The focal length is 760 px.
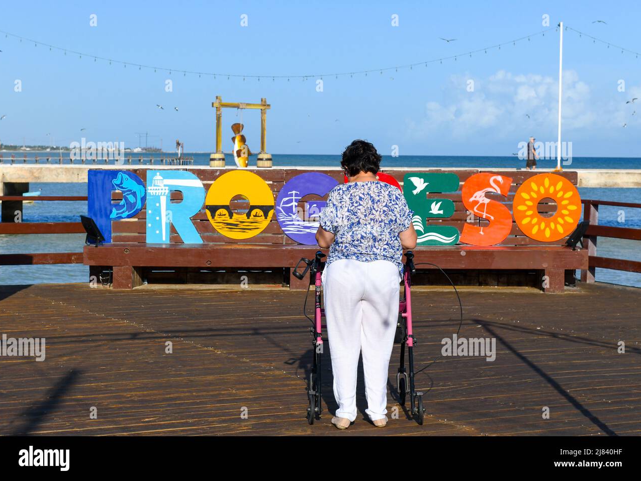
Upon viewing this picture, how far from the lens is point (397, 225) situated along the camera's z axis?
4.70 m

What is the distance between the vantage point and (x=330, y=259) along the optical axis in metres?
4.73

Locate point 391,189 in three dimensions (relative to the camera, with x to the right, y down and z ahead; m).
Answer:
(0.44, -0.31, 4.72)

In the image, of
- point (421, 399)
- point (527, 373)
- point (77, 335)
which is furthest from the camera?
point (77, 335)

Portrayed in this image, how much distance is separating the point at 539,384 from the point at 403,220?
2.02 metres

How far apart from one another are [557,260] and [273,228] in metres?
3.88

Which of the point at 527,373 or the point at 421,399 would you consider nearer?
the point at 421,399

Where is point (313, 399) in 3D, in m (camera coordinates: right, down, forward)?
(-0.04, 1.00, 4.77)

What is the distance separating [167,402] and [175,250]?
190 inches

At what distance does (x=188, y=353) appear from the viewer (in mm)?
6730

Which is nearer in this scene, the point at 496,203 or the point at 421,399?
the point at 421,399

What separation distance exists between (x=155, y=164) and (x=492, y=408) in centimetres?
6363

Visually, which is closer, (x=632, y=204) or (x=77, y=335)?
(x=77, y=335)

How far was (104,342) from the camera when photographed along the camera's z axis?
23.2ft

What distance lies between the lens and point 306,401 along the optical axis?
5.33m

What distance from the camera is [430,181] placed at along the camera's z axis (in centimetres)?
1069

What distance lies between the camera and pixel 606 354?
6.83m

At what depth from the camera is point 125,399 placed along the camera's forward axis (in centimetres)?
532

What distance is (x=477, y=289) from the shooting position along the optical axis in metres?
10.6

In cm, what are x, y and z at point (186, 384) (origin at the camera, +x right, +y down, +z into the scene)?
(-101, 109, 573)

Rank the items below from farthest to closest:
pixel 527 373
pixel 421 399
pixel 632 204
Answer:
pixel 632 204 → pixel 527 373 → pixel 421 399
